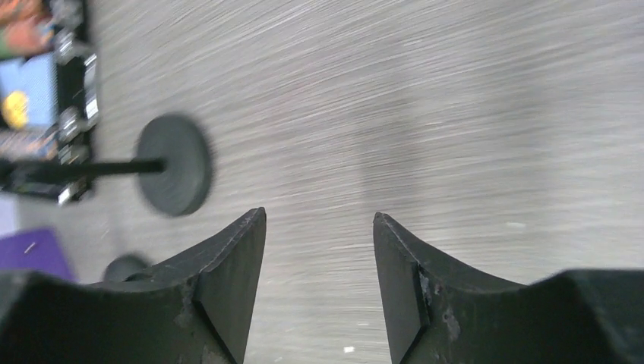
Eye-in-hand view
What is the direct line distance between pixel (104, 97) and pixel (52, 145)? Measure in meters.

Around 0.085 m

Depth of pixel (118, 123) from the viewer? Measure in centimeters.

Around 41.1 cm

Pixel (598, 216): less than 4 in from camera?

Nope

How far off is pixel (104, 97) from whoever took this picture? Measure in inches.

Around 16.5 in

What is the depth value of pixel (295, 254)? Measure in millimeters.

Around 306 mm

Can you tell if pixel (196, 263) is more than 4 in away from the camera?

Nope

